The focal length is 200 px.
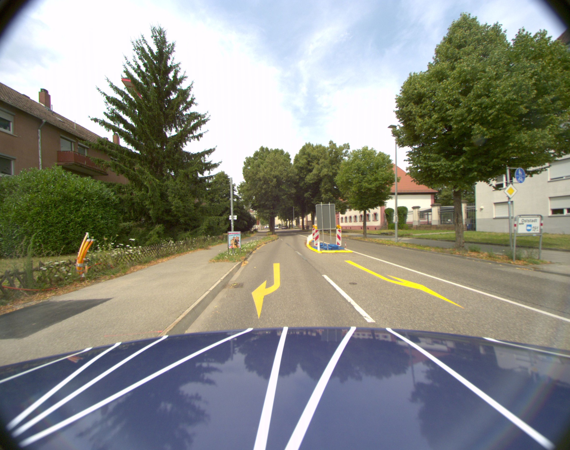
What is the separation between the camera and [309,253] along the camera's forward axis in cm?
1167

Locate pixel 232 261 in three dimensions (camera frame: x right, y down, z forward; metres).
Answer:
(-2.29, 1.46, 8.58)

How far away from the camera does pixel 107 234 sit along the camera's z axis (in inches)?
473

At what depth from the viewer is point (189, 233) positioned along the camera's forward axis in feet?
54.8

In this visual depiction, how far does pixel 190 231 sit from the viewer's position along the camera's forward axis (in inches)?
671

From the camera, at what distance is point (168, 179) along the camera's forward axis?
15.2 metres

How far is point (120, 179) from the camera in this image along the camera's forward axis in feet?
69.9

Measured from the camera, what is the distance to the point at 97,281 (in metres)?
5.91

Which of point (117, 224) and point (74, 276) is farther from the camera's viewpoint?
point (117, 224)

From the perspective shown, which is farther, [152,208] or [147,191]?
[147,191]

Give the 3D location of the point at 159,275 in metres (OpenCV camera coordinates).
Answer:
(-4.29, 1.64, 6.78)

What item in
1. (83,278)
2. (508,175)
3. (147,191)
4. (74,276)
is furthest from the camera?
(147,191)

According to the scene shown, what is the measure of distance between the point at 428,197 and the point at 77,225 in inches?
1895

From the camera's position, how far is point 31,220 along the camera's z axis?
9620 mm

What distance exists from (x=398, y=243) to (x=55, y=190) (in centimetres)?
2104

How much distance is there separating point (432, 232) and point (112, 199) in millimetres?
29618

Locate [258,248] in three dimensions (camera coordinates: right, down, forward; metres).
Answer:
(-2.03, 1.57, 14.82)

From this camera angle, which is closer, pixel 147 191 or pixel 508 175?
pixel 508 175

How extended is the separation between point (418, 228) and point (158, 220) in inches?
1271

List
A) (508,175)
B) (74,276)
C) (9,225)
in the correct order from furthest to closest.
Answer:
1. (9,225)
2. (508,175)
3. (74,276)

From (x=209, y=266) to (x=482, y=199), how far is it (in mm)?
26398

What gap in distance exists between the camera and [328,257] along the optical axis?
33.8 feet

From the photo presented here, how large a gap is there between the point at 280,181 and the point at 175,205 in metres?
18.2
